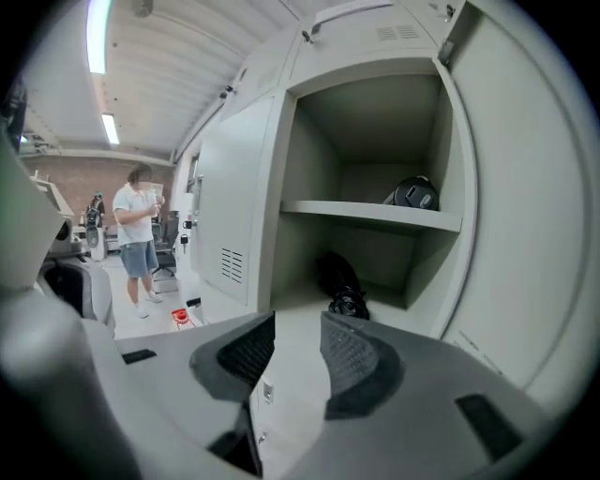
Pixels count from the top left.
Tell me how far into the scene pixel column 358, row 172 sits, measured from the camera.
47.4 centimetres.
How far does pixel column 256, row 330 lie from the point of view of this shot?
7.6 centimetres.
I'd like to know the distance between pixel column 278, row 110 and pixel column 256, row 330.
30.4 centimetres.
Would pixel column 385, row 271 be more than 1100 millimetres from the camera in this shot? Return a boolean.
False
